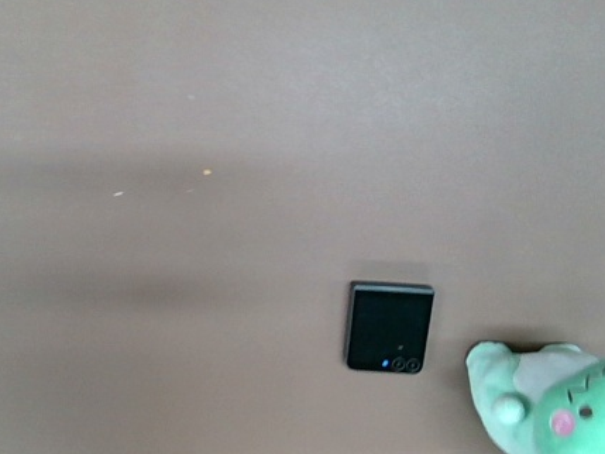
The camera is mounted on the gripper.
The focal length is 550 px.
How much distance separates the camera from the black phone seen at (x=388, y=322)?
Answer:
0.494 meters
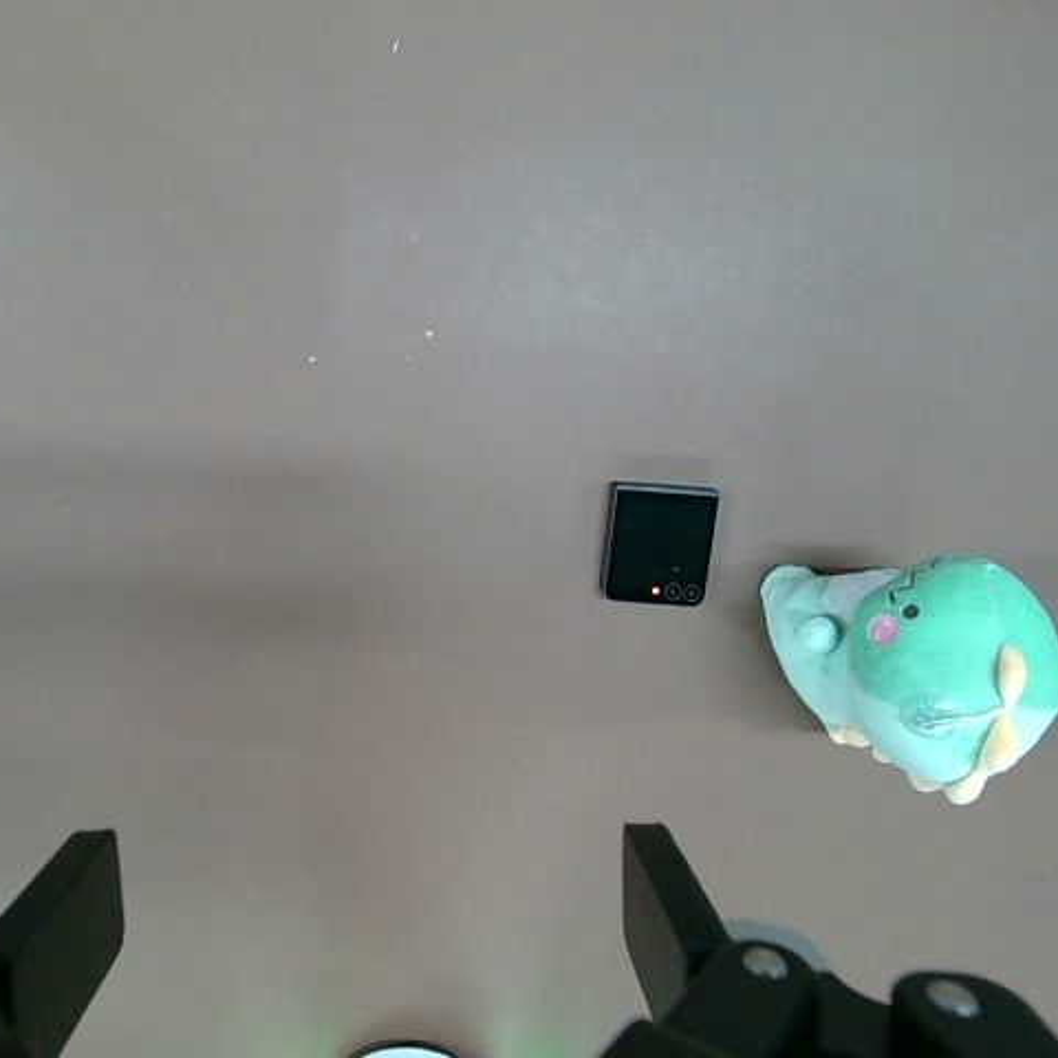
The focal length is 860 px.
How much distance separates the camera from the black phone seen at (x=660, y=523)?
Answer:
0.591 meters
